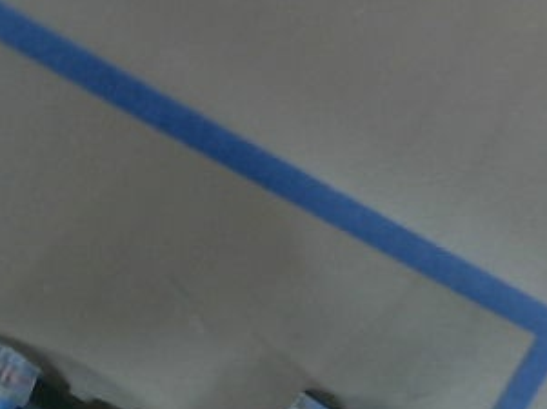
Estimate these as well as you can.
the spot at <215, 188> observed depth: 25.1 centimeters.
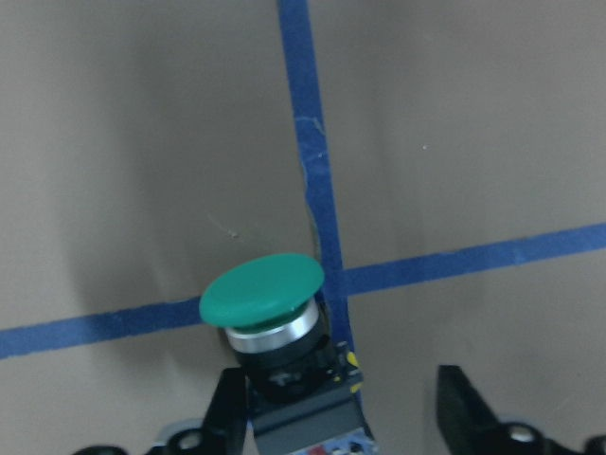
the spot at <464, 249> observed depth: 16.2 centimeters.
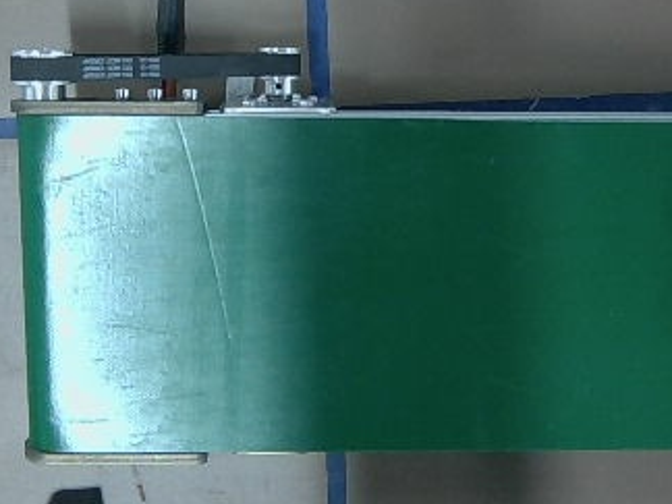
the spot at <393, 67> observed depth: 47.0 centimeters.
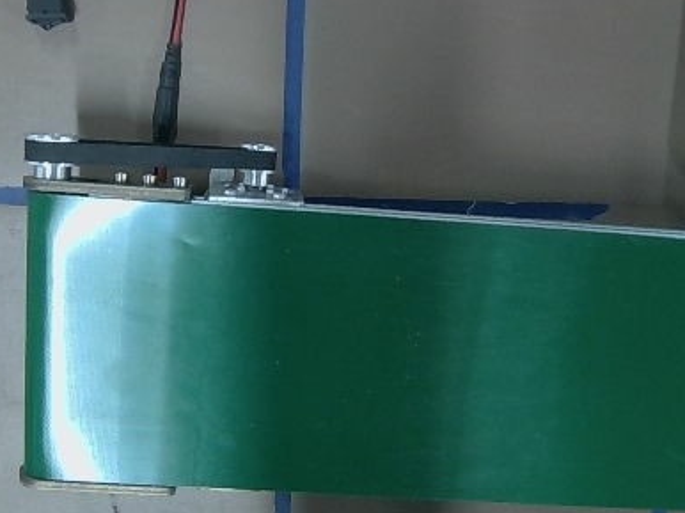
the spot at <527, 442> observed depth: 43.8 centimeters.
